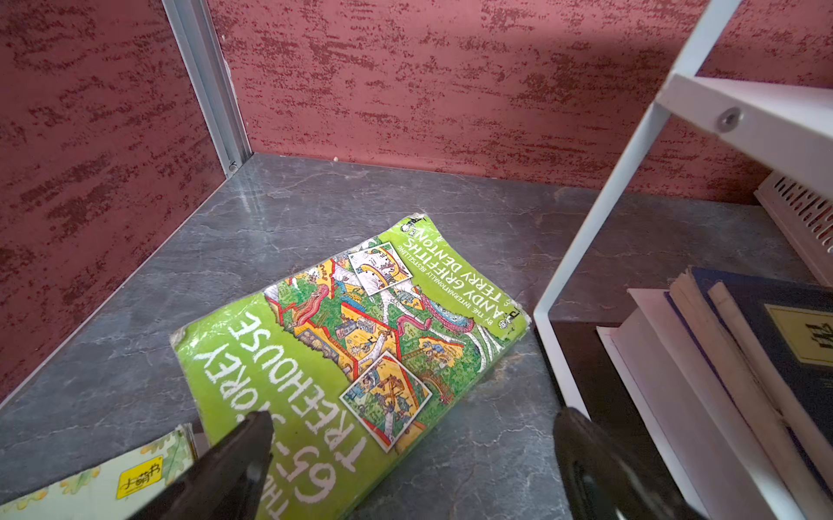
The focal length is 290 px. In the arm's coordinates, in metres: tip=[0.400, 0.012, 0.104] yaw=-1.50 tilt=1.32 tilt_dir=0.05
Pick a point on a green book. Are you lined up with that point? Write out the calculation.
Green book: at (360, 345)
Spot straight below the gripper: (399, 497)
Offset right in the image: about -0.029 m
Offset up in the image: about 0.067 m
Image right, in the arm's axes = (cos(yaw), sin(yaw)) = (cos(-1.50), sin(-1.50)) = (0.071, -0.997)
Image up, in the arm's axes = (-sin(yaw), cos(yaw)) = (0.997, 0.071)
Move = offset right * image right + offset up * image up = -0.029 * (0.071, -0.997) + 0.067 * (0.997, 0.071) = (0.065, 0.034) m
Goal = tip + move = (0.400, 0.012) + (0.065, 0.034) = (0.465, 0.046) m
Distance to move = sqrt(0.065^2 + 0.034^2) = 0.073 m
Lined up (within 0.02 m)? 0.073 >= 0.02, so no
